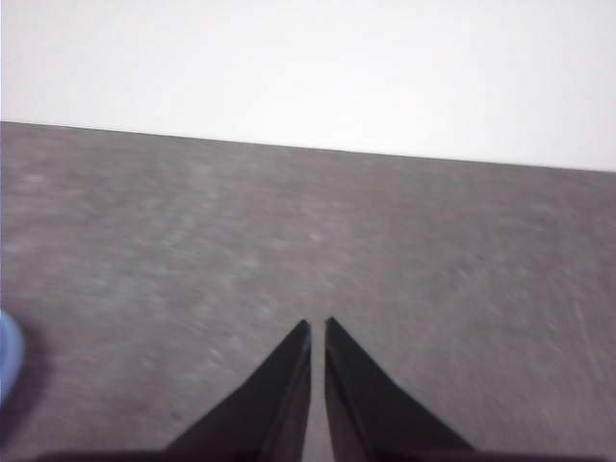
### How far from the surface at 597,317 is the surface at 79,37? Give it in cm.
78.6 cm

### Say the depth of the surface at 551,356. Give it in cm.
37.0 cm

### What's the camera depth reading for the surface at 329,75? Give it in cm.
66.9 cm

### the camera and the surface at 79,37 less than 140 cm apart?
Yes

